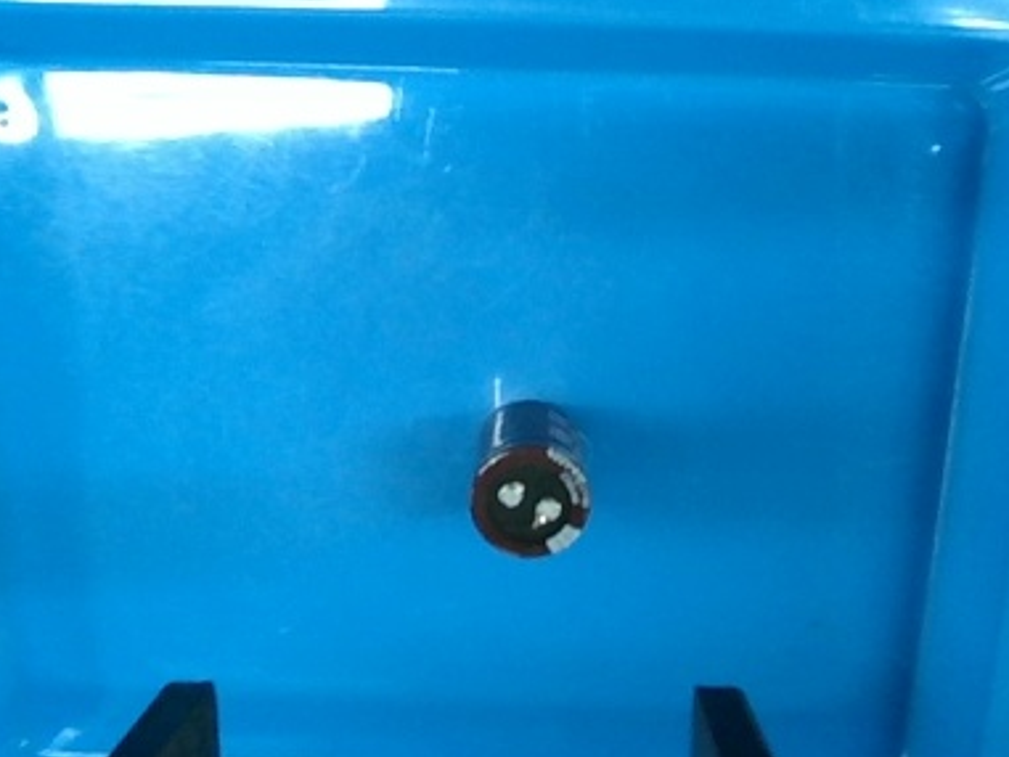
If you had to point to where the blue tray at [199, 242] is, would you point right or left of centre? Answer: left
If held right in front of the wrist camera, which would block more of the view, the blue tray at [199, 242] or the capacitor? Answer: the blue tray
